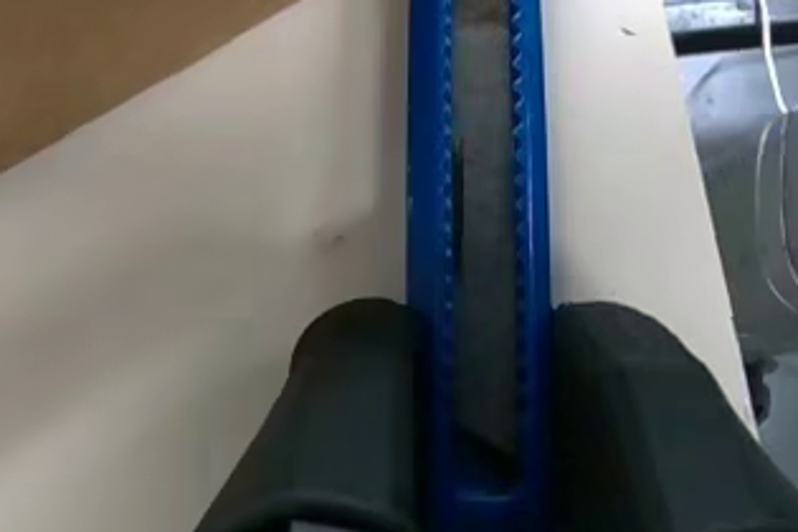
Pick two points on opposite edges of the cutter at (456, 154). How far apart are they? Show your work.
Actual span: about 1.5 cm
Edge pixels: (408, 156), (545, 152)
Span in pixels = sqrt((545 - 408)^2 + (156 - 152)^2) = 137 px
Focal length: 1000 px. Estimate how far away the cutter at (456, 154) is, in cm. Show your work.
Distance from the camera = focal length * actual span / span in pixels = 1000 * 1.5 / 137 = 10.9 cm
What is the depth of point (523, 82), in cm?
11.1
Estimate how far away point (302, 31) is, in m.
0.124
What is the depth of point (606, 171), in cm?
11.7
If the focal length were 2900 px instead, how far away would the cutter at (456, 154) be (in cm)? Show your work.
Distance from the camera = focal length * actual span / span in pixels = 2900 * 1.5 / 137 = 31.8 cm
